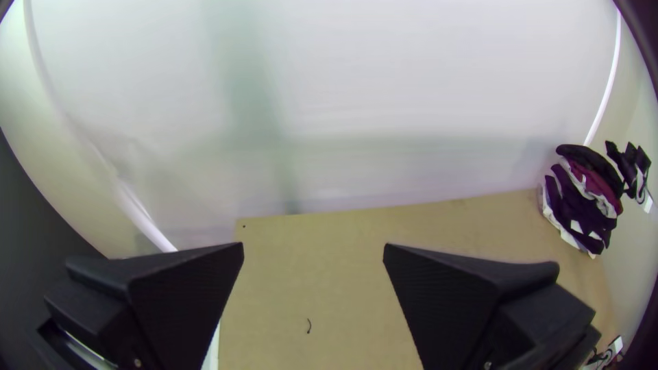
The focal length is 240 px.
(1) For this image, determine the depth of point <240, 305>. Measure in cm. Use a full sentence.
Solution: The estimated depth of point <240, 305> from the camera is 44.4 cm.
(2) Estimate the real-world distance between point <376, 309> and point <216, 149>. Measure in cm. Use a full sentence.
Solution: Between point <376, 309> and point <216, 149>, the distance is 49.0 cm.
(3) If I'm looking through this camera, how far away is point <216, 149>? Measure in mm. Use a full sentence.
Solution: Point <216, 149> is at a depth of 510 mm.
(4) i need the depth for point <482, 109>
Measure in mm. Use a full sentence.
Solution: In camera coordinates, point <482, 109> has a depth of 462 mm.
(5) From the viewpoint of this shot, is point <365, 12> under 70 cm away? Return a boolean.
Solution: True
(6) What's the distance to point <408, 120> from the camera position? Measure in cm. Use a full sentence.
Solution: The estimated depth of point <408, 120> from the camera is 49.5 cm.
